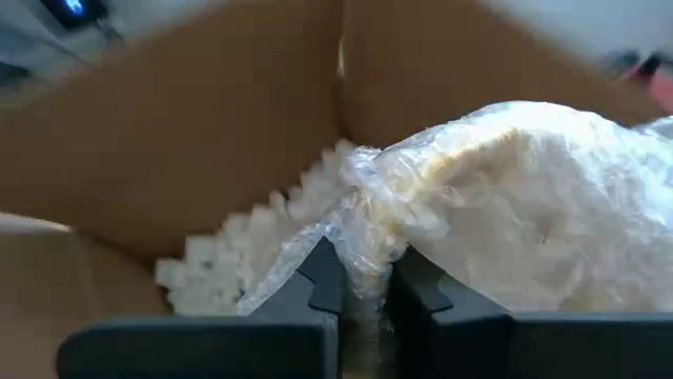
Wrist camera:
The distance between the camera and the spot at 180,196 comes out to 10.9 inches.
The spot at 427,356 is at a depth of 2.3 inches.
In the comparison between the spot at 624,185 and the spot at 409,298, the closer to the camera is the spot at 409,298.
Behind the spot at 324,237, at a greater camera distance, sits the spot at 110,224, by 6.5 inches.
The distance from the camera to the spot at 172,290 is 12.0 inches.
